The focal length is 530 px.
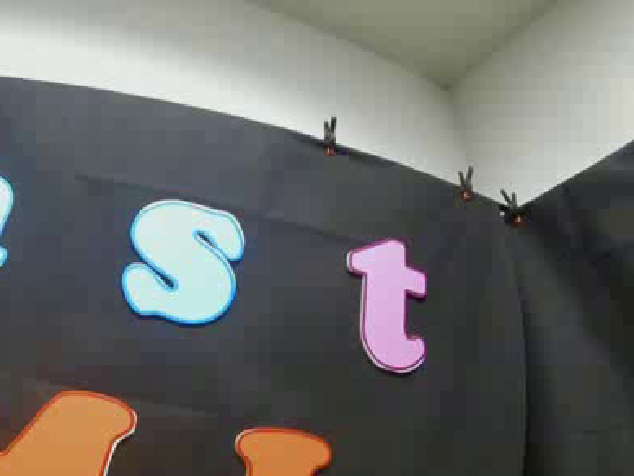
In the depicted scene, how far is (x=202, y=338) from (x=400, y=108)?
1934 millimetres

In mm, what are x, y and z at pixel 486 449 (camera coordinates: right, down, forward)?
(373, 438, 968)

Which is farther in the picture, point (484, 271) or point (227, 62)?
point (227, 62)

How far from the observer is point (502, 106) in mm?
2478

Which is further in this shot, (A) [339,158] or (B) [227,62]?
(B) [227,62]

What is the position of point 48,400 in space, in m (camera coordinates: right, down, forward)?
(-0.370, 0.259, 0.645)

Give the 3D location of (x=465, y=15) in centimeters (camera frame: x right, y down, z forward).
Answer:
(85.3, -126.6, 238.9)

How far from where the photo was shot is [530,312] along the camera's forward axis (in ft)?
4.11

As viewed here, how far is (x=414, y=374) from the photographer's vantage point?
0.98 m

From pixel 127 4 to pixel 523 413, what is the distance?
214.3 centimetres

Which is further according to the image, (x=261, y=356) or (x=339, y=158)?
(x=339, y=158)

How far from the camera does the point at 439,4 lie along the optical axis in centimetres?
235.5

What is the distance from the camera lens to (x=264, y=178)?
112.4 centimetres

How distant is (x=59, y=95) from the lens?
3.465 feet

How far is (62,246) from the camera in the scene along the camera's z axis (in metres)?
0.82

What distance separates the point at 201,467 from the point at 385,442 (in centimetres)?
33.6

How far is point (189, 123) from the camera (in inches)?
44.78

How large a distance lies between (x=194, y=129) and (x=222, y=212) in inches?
10.44

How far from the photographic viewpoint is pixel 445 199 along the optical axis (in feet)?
4.53

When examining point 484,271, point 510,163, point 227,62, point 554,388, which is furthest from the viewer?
point 510,163

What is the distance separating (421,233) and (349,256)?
0.25m

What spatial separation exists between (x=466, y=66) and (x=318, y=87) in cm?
102.2

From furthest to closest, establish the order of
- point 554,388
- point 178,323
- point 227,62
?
point 227,62
point 554,388
point 178,323
